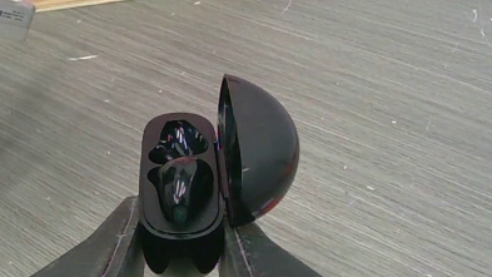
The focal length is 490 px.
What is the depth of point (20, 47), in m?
0.436
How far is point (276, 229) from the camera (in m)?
0.299
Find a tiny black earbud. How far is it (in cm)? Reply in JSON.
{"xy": [185, 179], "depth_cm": 11.6}
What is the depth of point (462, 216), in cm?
29.7
